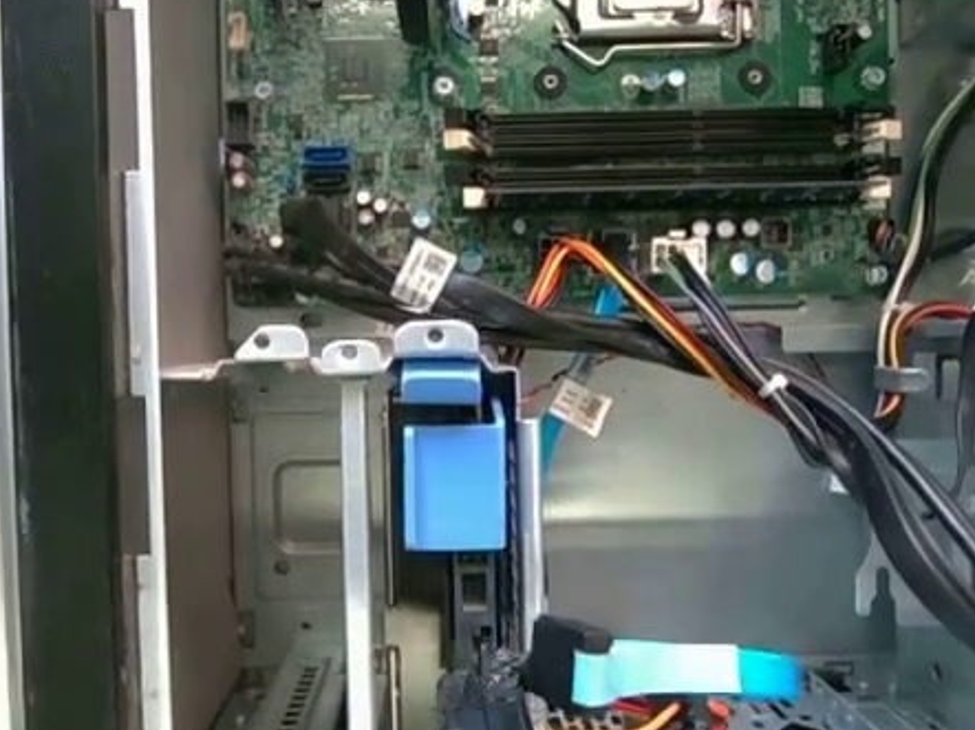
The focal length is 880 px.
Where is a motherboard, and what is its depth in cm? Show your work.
Location: (508, 38)
Edge pixels: (226, 65), (890, 65)
Apparent span = 890 − 226 = 664 px
Real span ≈ 24.3 cm
Depth = focal length × real span ÷ apparent span = 880 × 24.3 ÷ 664 = 32.2 cm
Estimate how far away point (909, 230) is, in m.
0.312
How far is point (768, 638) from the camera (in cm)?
33.9
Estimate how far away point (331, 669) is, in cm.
31.3
